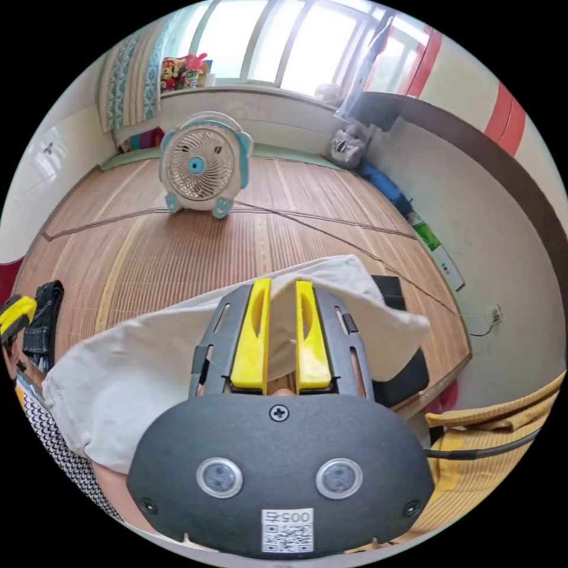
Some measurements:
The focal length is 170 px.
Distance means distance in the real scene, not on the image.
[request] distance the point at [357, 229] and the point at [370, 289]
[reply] 352 mm
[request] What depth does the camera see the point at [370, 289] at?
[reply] 357 mm
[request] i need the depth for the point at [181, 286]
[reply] 335 mm
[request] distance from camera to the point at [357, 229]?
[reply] 603 mm
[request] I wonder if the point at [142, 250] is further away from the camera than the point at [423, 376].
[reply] yes
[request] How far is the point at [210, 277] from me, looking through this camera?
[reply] 366 mm
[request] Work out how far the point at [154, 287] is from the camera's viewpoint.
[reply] 313 mm
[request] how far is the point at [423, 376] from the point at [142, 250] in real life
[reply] 812 mm
